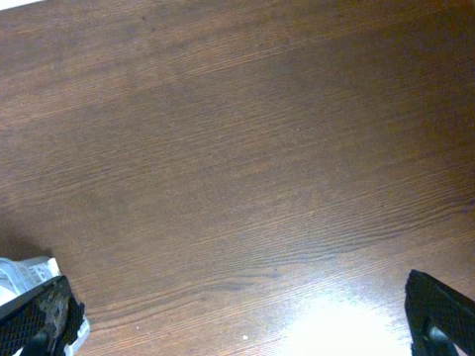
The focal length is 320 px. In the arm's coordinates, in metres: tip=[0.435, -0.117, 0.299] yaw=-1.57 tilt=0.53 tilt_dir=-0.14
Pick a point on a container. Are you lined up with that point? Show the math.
Container: pixel (4, 277)
Spot straight below the gripper: (208, 229)
Offset right in the picture ≈ -0.190 m
Offset up in the picture ≈ -0.039 m
Picture right, in the arm's axes = (cos(yaw), sin(yaw)) = (cos(-1.57), sin(-1.57)) = (0.001, -1.000)
Picture up, in the arm's axes = (-sin(yaw), cos(yaw)) = (1.000, 0.001)
Move = offset right × picture right + offset up × picture up = -0.190 × (0.001, -1.000) + (-0.039) × (1.000, 0.001) = (-0.039, 0.190) m
Target = tip + move = (0.435, -0.117) + (-0.039, 0.190) = (0.396, 0.073) m
Length of the move = √((-0.039)² + 0.190²) = 0.194 m
Lined up (within 0.02 m)? 0.194 ≥ 0.02, so no
